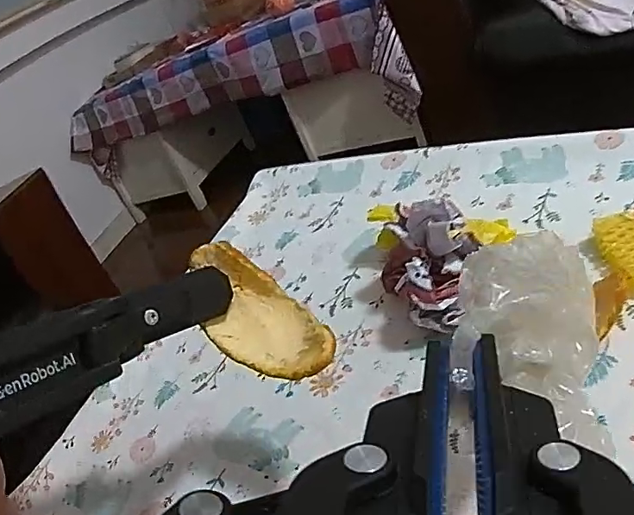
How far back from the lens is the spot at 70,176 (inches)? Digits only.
73.3

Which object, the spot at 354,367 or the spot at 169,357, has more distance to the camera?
spot at 169,357

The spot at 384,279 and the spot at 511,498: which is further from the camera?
spot at 384,279

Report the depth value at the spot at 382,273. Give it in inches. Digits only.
12.9

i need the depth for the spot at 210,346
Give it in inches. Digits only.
14.8

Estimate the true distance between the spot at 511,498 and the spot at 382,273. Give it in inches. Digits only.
10.2

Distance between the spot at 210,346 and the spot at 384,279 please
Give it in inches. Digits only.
5.5

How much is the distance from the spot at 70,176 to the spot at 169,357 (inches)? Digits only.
68.4

